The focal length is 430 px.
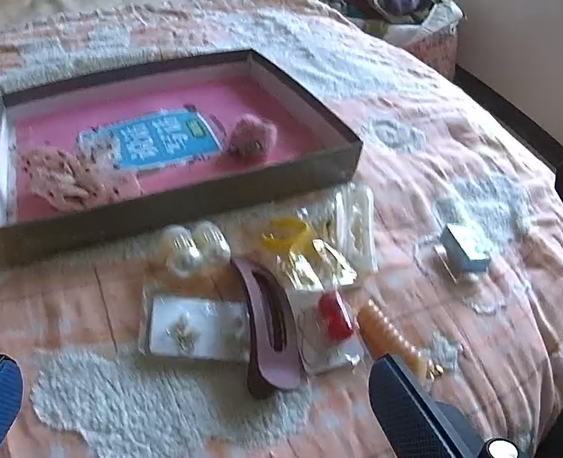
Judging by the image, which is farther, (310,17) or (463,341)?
(310,17)

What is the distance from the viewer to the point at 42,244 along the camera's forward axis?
261 millimetres

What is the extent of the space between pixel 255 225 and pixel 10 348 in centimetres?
19.7

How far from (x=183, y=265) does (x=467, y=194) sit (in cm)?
29.7

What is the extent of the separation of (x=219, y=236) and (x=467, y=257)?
0.192 metres

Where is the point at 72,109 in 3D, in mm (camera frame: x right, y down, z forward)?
(-222, -133, 412)

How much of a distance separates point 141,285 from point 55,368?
0.262ft

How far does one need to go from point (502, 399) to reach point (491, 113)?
1.751 metres

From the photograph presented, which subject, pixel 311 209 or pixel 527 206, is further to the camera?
pixel 527 206

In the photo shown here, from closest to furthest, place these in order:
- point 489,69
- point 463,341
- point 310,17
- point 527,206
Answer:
point 463,341 → point 527,206 → point 310,17 → point 489,69

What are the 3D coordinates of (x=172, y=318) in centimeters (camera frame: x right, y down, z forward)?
(-6.5, 5.4, 24.8)

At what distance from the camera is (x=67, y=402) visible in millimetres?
204

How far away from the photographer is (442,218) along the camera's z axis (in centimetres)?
37.4

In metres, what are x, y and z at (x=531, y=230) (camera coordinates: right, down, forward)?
(0.260, -0.001, 0.386)

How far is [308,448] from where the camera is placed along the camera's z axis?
0.719ft

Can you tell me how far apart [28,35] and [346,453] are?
725 mm

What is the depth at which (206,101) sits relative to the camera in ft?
1.470

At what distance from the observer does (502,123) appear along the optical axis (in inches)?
65.07

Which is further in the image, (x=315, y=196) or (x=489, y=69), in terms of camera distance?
(x=489, y=69)

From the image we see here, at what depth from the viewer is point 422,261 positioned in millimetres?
330

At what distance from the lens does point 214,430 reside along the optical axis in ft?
0.709

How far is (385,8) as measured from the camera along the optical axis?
4.652ft

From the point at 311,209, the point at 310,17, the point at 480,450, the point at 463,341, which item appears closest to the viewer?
the point at 480,450
